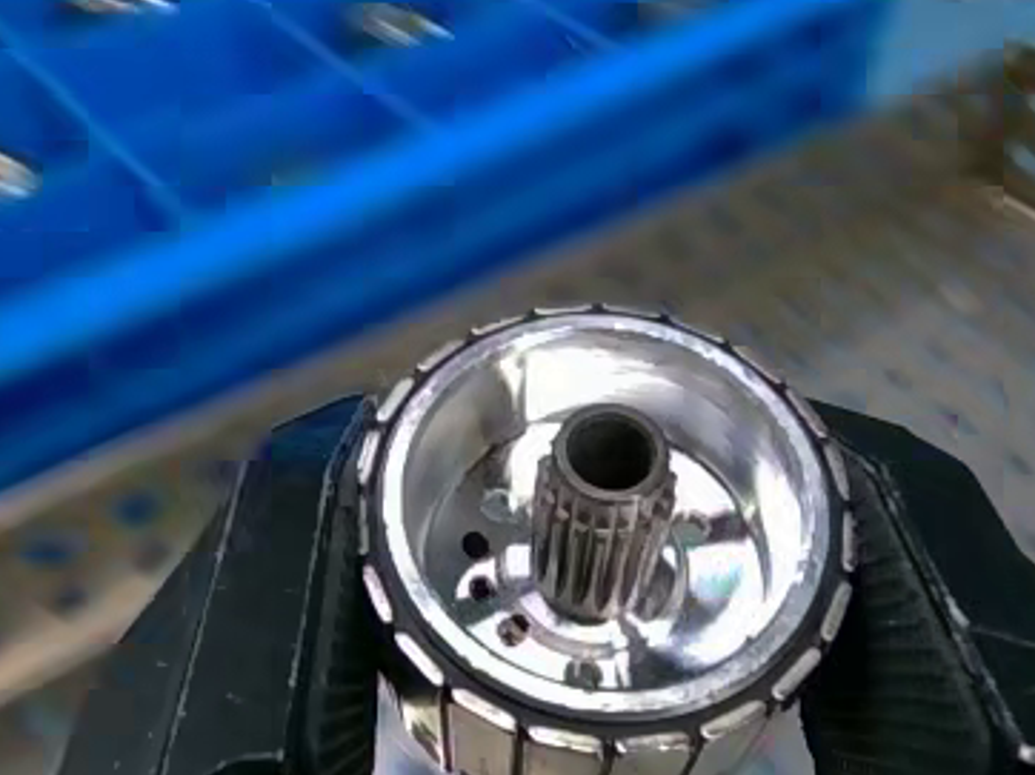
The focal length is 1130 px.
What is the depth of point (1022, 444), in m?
0.224
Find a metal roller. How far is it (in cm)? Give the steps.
Position in the image: (598, 559)
Endpoints: (368, 576), (845, 556)
Apparent span = sqrt((845 - 368)^2 + (576 - 556)^2) = 477 px
Real span: about 3.1 cm
Distance from the camera = focal length * real span / apparent span = 1130 * 3.1 / 477 = 7.3 cm
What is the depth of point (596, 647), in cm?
7.4
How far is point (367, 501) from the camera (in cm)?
7.8
